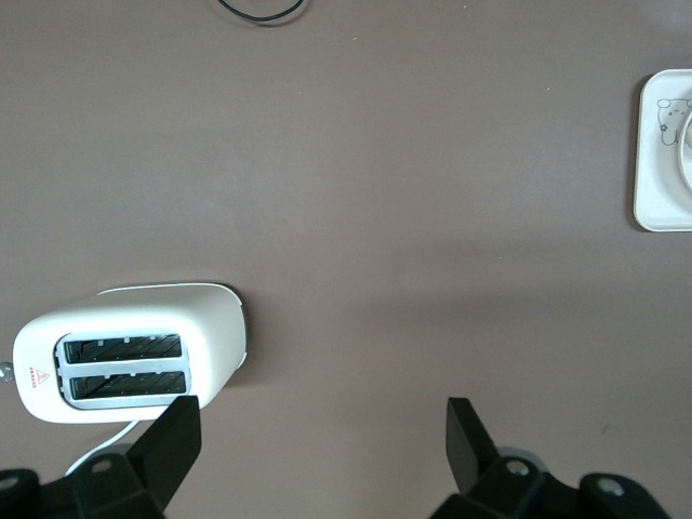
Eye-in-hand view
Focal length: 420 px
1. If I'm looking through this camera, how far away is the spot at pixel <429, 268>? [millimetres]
604
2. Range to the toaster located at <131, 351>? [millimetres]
474
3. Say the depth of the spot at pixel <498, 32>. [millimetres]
571
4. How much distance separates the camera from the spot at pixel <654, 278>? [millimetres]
608
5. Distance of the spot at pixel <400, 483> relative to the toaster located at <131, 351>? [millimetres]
435
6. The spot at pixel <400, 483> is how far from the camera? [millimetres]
638
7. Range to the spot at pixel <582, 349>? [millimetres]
618
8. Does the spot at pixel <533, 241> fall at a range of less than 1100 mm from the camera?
yes
